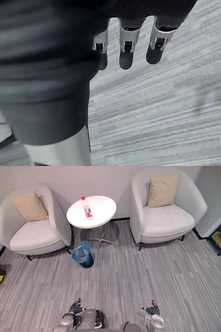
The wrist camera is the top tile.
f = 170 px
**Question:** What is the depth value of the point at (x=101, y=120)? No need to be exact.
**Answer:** approx. 72 centimetres

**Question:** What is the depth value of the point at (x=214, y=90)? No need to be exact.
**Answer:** approx. 52 centimetres

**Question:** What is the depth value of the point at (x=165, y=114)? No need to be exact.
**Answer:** approx. 58 centimetres

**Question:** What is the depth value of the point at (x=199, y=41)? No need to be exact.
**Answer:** approx. 58 centimetres

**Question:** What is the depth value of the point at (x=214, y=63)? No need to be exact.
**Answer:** approx. 54 centimetres

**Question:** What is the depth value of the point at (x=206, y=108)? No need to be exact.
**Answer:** approx. 53 centimetres

